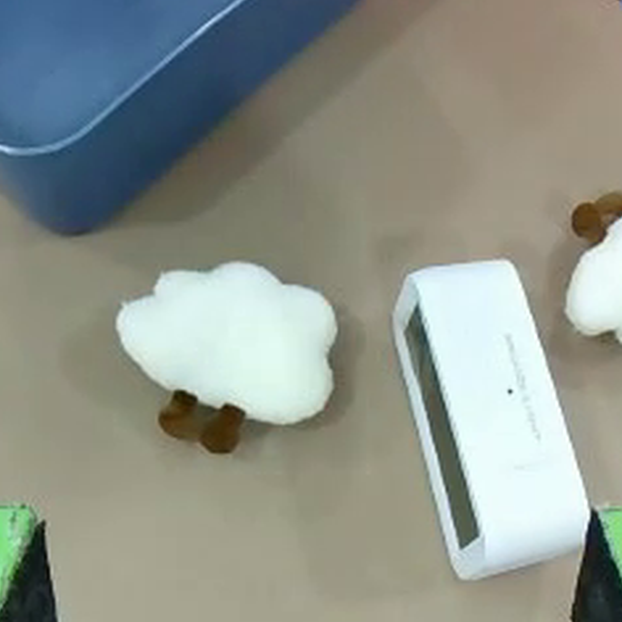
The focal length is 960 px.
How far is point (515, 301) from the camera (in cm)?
41.3
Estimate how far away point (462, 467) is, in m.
0.39
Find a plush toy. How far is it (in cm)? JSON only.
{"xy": [233, 341], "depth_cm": 43.2}
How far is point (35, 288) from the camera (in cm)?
49.0
